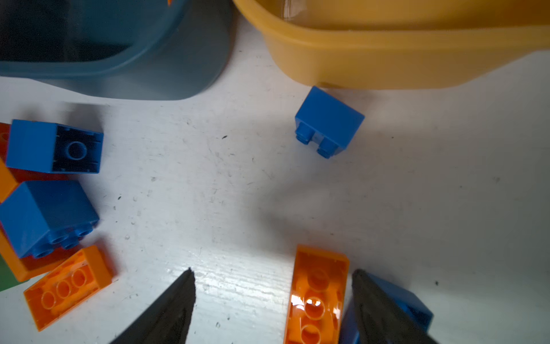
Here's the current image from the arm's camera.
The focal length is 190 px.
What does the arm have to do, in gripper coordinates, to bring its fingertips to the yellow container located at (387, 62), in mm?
48 millimetres to the right, 88 millimetres up, 28 millimetres forward

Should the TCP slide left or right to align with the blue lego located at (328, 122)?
right

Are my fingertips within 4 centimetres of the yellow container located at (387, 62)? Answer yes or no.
no

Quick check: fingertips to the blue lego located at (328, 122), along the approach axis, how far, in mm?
40 millimetres

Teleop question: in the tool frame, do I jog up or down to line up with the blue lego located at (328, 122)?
up

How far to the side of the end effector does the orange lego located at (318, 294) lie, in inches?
1.1 inches to the right

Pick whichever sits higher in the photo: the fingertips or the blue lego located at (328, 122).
the blue lego located at (328, 122)

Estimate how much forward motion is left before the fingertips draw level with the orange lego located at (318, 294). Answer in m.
0.011 metres

